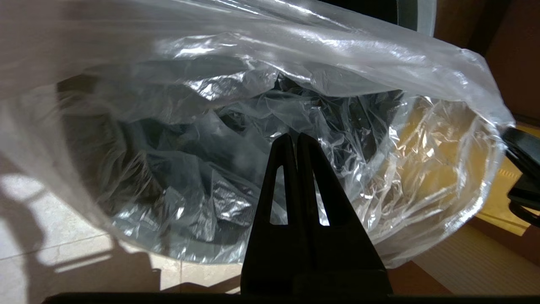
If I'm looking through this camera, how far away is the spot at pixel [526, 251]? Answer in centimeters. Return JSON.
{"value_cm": 60.0}
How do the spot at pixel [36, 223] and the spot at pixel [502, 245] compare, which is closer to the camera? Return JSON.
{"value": "spot at pixel [36, 223]"}
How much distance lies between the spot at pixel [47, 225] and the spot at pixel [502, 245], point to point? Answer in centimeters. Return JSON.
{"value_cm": 89.8}
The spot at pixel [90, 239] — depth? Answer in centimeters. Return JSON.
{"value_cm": 44.6}
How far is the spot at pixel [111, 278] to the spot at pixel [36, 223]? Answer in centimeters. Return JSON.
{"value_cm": 17.6}
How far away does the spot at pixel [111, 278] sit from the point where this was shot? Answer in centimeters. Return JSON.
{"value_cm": 50.0}
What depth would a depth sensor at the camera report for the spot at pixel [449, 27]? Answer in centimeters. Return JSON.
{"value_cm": 67.8}
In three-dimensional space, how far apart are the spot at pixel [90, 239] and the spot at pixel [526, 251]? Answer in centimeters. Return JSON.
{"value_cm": 88.3}
